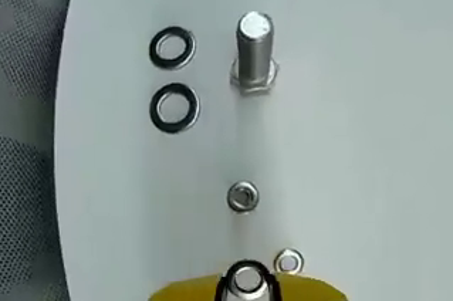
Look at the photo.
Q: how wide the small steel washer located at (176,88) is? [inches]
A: 1.4
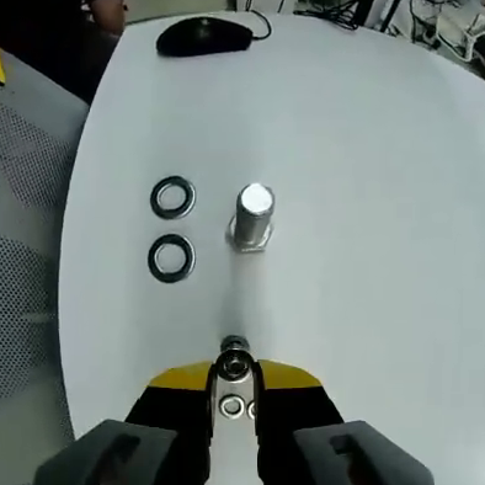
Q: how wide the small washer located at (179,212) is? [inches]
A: 1.4
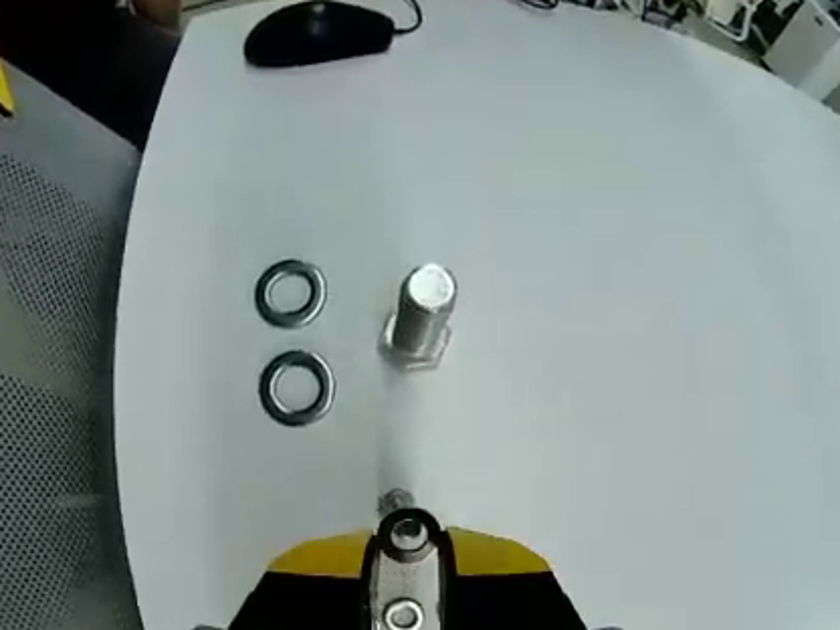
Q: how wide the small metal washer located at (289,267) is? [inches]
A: 1.4
